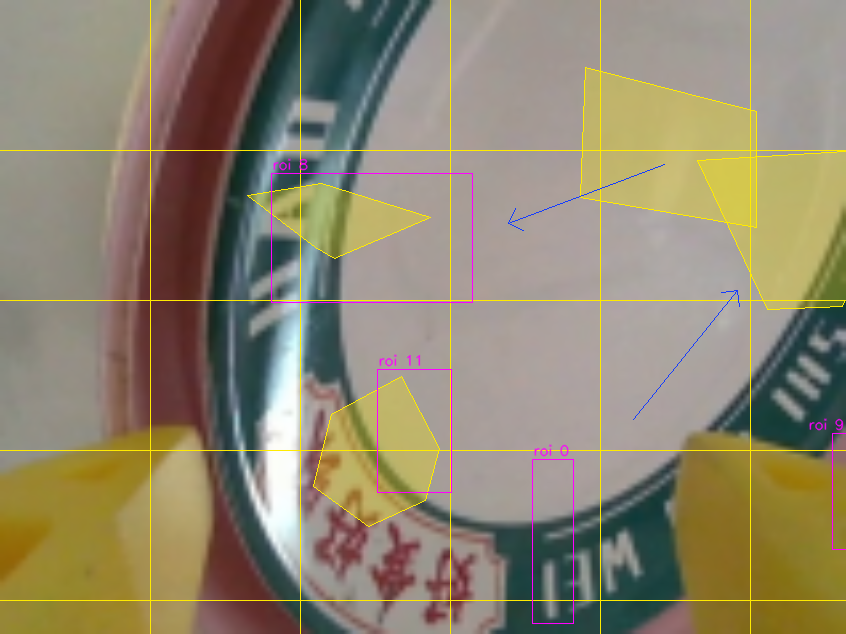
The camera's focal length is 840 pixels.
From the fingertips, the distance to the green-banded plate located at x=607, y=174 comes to 7.9 cm.
